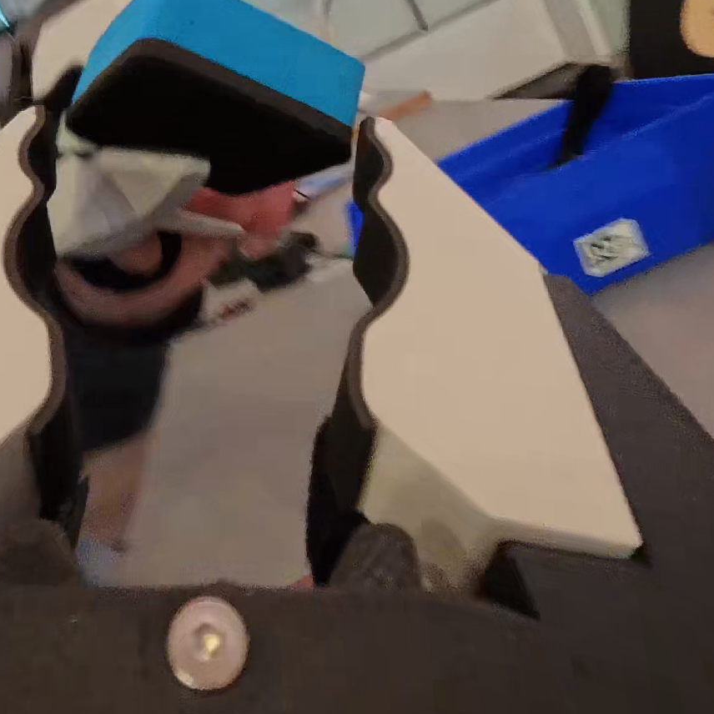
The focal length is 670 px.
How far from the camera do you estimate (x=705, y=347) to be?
452mm

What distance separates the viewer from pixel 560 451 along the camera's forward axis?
3.10 inches

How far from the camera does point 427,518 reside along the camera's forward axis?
7.6cm

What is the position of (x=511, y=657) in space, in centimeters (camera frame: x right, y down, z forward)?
(1.0, 2.0, 6.0)

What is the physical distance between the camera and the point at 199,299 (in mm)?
282

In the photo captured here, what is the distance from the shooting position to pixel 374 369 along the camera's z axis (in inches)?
3.21

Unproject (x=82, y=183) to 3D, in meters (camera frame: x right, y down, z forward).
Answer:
(-0.065, -0.040, 0.145)

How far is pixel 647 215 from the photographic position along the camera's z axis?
534mm

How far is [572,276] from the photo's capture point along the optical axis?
542 mm

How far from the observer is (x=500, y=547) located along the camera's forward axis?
0.072 m

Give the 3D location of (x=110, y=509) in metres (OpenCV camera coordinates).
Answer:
(-0.240, 0.137, 0.657)

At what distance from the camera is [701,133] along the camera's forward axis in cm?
51.3
